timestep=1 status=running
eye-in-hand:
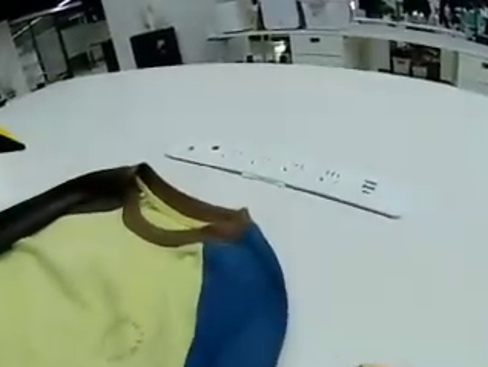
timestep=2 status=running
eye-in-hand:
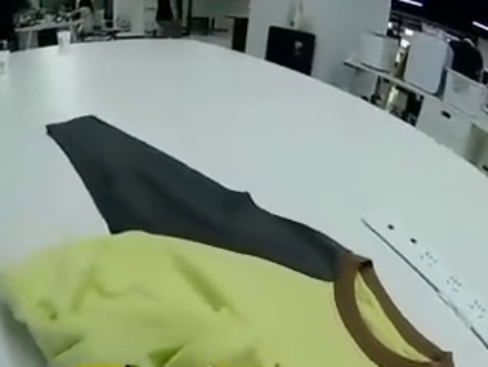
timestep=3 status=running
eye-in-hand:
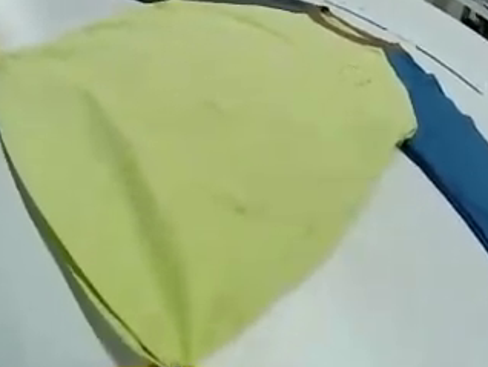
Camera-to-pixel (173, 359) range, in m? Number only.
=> 0.111
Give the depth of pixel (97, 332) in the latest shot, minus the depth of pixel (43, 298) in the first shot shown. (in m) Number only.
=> -0.088
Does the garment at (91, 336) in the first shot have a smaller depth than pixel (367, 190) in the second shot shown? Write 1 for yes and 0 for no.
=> 1
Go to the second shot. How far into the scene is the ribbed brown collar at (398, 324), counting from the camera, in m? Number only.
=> 0.230
